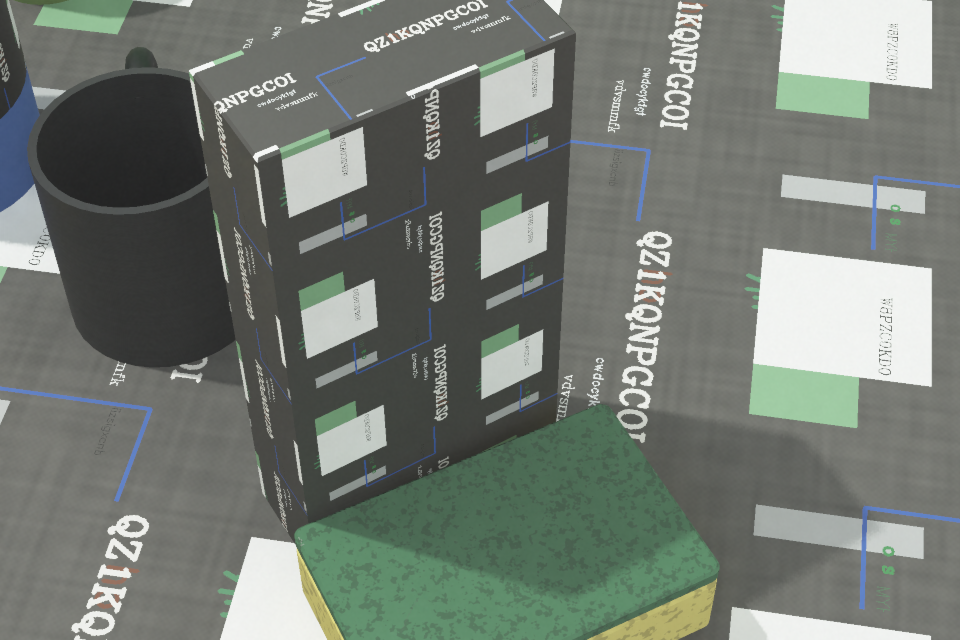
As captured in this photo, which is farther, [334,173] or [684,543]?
[684,543]

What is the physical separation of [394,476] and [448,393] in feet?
0.11

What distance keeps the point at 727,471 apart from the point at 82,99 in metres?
0.25

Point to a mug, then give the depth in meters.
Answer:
(140, 255), 0.555 meters

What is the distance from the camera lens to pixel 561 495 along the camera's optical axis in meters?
0.52

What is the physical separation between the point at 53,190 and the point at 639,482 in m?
0.21

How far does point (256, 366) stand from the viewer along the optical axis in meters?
0.49

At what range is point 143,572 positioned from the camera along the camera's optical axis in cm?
54.5

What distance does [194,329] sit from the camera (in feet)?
1.93

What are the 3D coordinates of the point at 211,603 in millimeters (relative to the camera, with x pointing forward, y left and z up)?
(537, 84, -89)

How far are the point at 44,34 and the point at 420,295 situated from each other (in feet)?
1.03

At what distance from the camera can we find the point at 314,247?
434 mm

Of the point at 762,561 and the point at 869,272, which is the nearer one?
the point at 762,561

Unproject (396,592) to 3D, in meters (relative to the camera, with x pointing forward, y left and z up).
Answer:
(0.501, 0.024, -0.080)

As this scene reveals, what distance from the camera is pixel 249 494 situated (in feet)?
1.85

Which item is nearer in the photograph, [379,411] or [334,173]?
[334,173]

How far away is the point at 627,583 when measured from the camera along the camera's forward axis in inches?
19.79

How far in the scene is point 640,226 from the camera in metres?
0.64

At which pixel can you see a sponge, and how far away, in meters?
(516, 548), 0.511 meters
